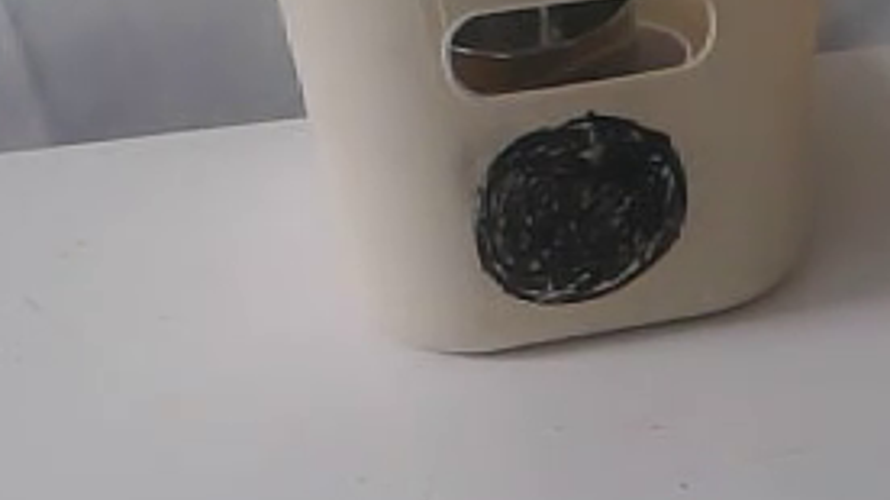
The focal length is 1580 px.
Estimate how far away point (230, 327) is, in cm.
56.0
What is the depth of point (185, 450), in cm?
49.6
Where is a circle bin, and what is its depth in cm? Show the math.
Position in the image: (627, 195)
Endpoints: (301, 76), (818, 3)
Apparent span = √((818 - 301)² + (76 - 3)²) = 522 px
Real span ≈ 15.8 cm
Depth = focal length × real span / apparent span = 1580 × 15.8 / 522 = 47.8 cm
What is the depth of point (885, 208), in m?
0.59
